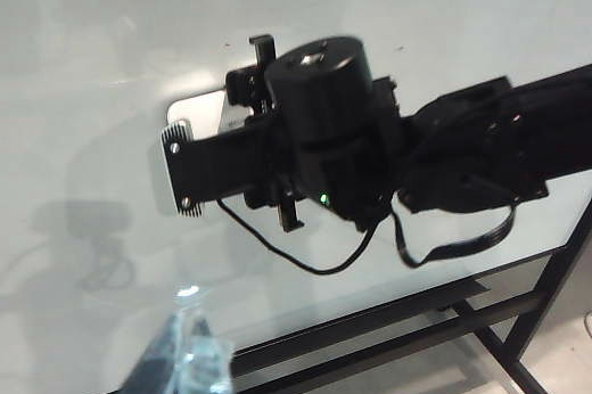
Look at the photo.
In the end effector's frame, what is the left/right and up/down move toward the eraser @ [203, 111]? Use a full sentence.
Aligning the claw with the eraser @ [203, 111] in the end effector's frame takes 2.9 cm to the left and 15.7 cm down.
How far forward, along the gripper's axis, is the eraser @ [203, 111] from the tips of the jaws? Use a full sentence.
The approach-axis offset between the TCP and the eraser @ [203, 111] is 39.7 cm.
